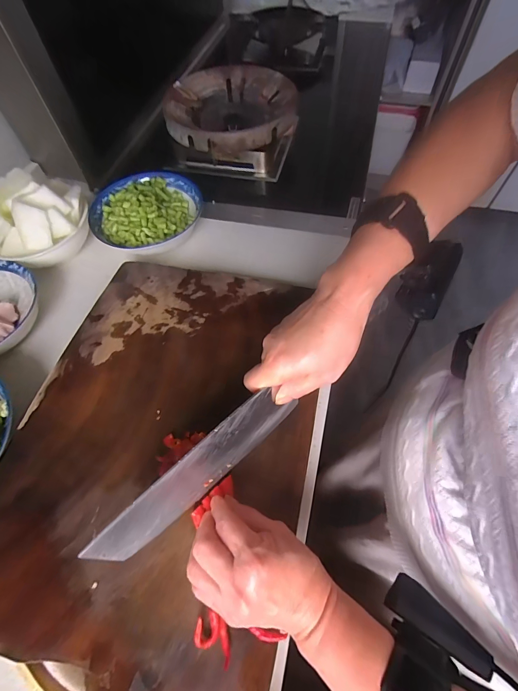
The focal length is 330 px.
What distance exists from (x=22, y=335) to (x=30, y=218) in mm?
165

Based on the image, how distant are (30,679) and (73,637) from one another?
0.181ft

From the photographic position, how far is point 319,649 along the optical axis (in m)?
0.23

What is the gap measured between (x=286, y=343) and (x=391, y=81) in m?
2.51

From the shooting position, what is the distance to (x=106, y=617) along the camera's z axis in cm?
27.6

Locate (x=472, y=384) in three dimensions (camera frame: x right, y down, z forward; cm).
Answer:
(14.5, 2.7, 22.4)

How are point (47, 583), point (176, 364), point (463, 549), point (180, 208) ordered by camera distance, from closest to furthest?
1. point (463, 549)
2. point (47, 583)
3. point (176, 364)
4. point (180, 208)

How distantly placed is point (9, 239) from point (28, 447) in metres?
0.31

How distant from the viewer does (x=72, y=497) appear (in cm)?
32.5

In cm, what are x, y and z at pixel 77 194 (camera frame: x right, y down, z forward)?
(-27.2, -22.6, 49.2)

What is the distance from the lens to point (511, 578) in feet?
0.58

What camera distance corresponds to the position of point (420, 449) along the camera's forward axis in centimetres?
30.3

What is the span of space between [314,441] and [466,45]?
2.16m

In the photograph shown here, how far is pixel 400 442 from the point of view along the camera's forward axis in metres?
0.33

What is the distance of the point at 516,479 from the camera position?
0.18m

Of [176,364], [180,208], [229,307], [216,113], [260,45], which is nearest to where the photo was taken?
[176,364]

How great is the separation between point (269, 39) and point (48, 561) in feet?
4.47

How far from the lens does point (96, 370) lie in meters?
0.39

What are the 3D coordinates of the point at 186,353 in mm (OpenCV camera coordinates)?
(-88, 10, 400)

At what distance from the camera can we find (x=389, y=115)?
1.98 meters

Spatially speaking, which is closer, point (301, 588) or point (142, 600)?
point (301, 588)

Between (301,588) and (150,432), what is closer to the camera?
(301,588)

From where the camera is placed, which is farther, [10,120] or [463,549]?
[10,120]
